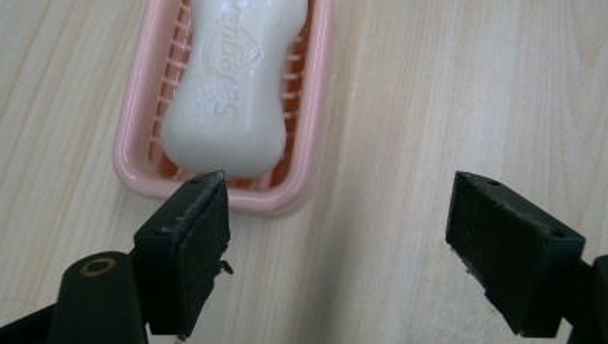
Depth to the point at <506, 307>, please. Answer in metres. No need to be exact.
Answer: 0.07
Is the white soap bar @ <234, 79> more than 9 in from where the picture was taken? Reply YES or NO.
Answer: NO
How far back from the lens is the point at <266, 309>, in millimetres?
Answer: 158
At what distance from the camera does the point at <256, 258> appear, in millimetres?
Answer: 162
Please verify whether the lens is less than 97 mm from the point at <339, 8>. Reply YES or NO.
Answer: NO
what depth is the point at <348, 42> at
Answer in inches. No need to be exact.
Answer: 7
